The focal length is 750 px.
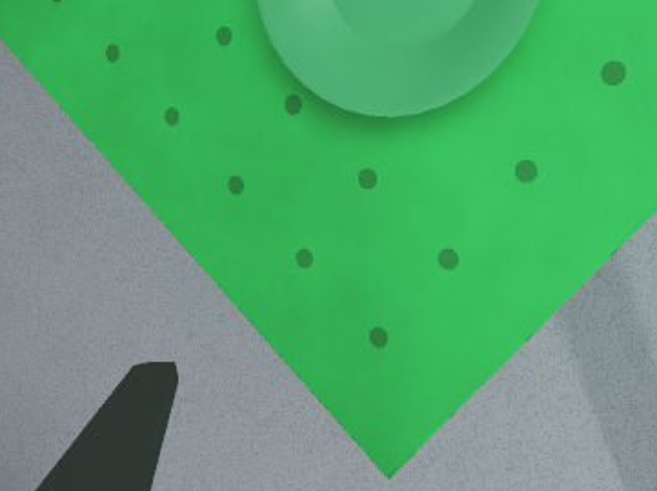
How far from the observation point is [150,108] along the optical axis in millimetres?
434

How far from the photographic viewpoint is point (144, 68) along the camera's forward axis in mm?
432

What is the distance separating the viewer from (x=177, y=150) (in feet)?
1.41

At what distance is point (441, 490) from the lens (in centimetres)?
126.1

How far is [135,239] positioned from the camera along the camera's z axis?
1.52 m

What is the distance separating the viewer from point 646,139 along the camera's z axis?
0.30m

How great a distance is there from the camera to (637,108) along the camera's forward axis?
0.30m

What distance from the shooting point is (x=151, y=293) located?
1.52m

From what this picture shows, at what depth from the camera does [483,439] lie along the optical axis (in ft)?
3.97
